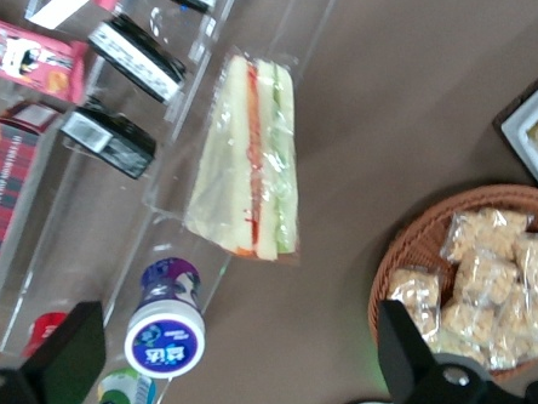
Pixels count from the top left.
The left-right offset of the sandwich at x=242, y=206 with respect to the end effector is 1 cm to the left.
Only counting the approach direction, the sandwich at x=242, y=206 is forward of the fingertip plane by 14 cm.
